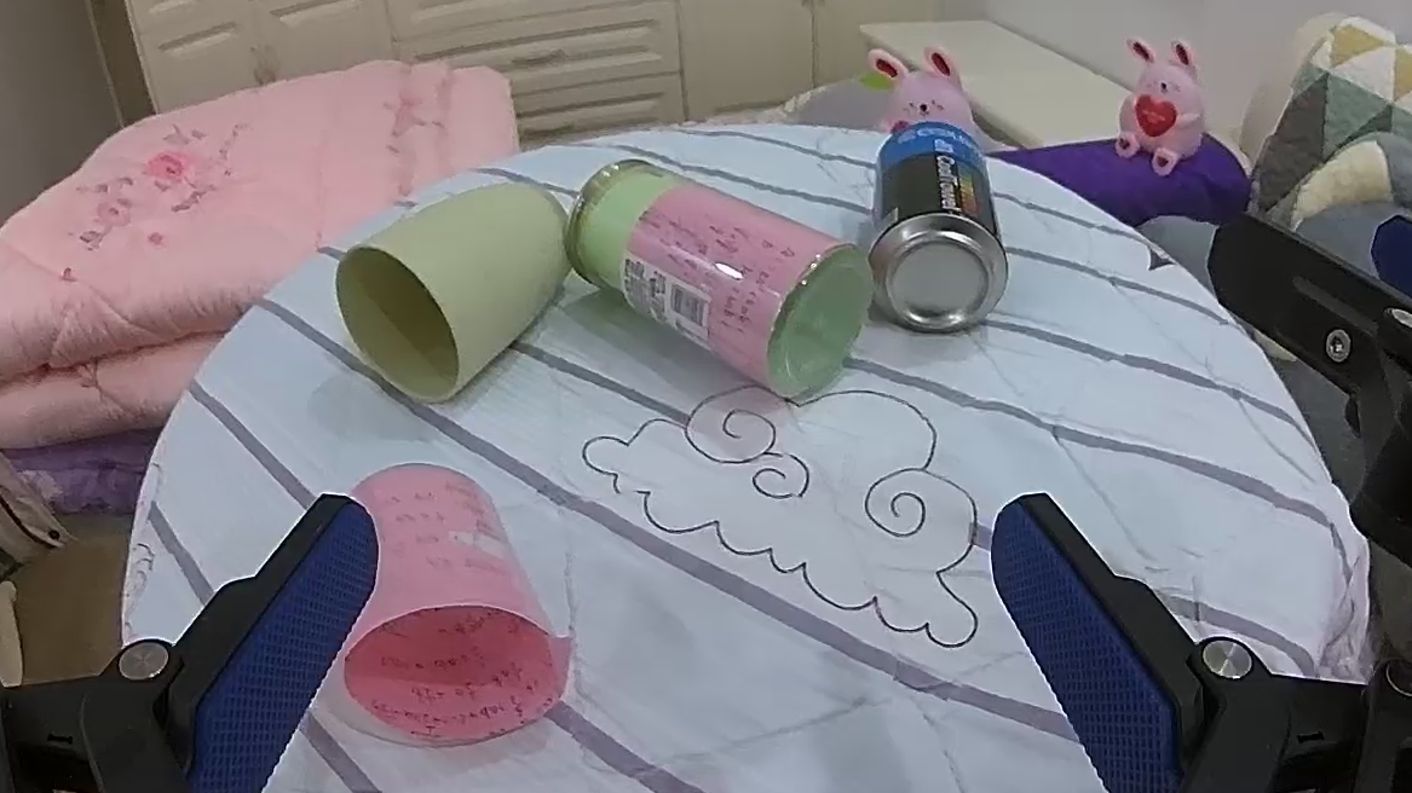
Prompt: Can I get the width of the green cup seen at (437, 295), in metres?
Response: roughly 0.073 metres

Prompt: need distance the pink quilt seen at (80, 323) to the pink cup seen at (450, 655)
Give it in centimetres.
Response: roughly 84.6 centimetres

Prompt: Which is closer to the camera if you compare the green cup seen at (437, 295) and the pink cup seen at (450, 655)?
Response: the pink cup

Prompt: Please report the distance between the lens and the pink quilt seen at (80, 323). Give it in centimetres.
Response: roughly 71.1 centimetres

